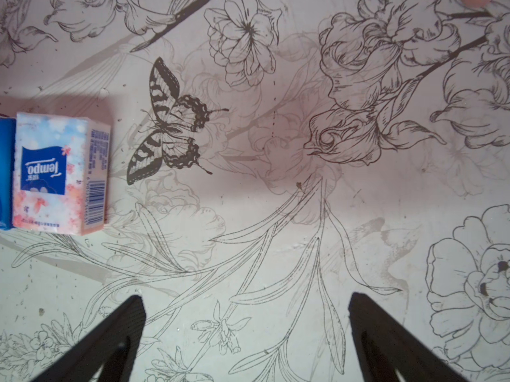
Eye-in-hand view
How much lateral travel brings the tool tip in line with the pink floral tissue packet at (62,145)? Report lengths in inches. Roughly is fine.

Estimate: 5 in left.

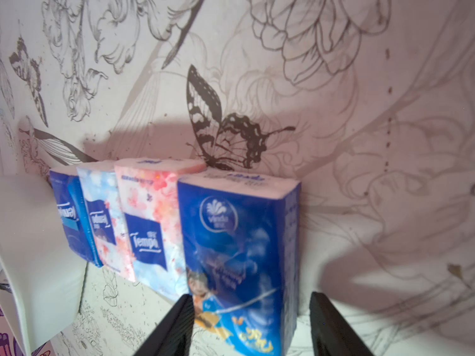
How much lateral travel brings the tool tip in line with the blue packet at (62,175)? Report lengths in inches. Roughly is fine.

Estimate: 6 in left.

